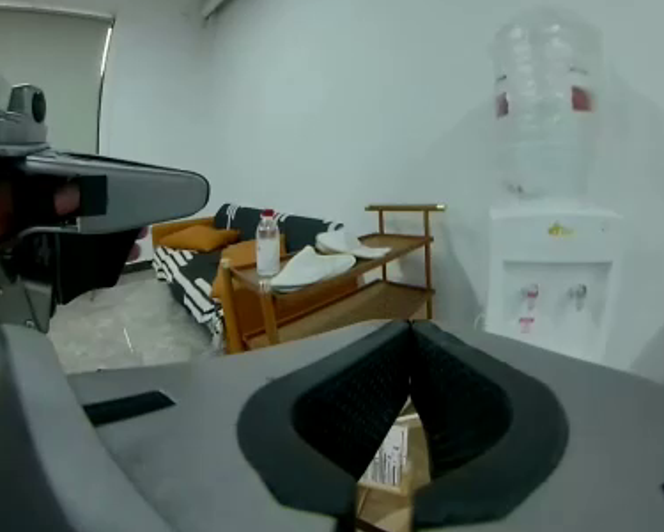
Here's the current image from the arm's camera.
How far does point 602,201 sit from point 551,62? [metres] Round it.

0.52 m

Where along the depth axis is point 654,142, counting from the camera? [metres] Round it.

0.37 m

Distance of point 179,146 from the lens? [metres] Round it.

2.69 m

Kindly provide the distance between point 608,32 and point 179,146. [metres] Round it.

3.52 m

